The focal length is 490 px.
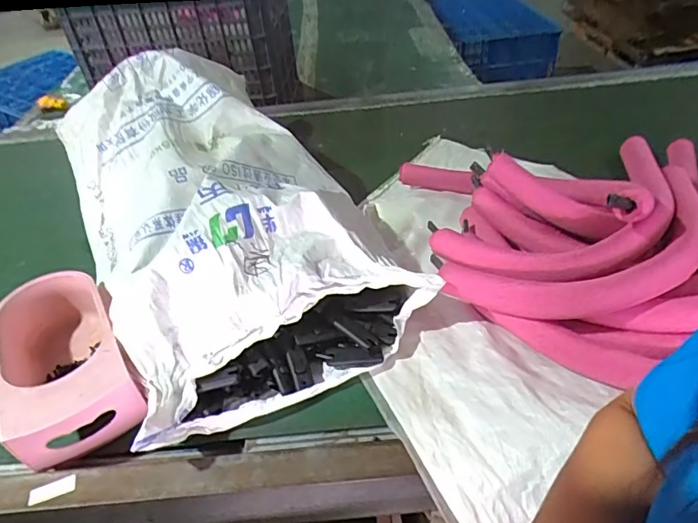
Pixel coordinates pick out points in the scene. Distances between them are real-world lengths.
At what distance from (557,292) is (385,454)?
0.29 meters

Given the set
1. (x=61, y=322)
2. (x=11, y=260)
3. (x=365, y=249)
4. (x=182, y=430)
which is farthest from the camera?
(x=11, y=260)

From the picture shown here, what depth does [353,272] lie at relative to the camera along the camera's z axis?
71.6cm

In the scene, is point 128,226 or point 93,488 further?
point 128,226

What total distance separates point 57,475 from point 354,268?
0.46m

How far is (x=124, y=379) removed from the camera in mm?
594

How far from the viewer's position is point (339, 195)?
0.91 metres

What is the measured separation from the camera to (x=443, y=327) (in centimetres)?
75.6

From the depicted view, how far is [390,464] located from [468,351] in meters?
0.20

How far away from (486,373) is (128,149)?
28.76 inches

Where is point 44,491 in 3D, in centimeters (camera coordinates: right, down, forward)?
(-35.9, 27.2, 57.6)

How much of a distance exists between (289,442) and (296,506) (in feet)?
0.24

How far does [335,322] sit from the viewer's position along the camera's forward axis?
27.74 inches

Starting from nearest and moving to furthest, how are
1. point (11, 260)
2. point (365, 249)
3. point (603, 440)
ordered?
point (603, 440), point (365, 249), point (11, 260)

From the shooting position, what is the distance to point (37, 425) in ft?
1.79

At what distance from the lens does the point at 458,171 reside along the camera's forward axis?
1061 mm

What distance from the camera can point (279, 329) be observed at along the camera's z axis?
0.68 meters

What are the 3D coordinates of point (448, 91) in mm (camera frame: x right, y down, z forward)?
(391, -667, 1915)

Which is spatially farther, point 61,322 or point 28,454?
point 61,322

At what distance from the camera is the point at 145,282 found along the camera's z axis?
639 mm

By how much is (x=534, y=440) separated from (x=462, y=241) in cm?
27.9

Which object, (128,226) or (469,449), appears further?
(128,226)

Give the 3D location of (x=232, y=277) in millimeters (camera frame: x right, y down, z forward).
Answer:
(-153, 22, 638)
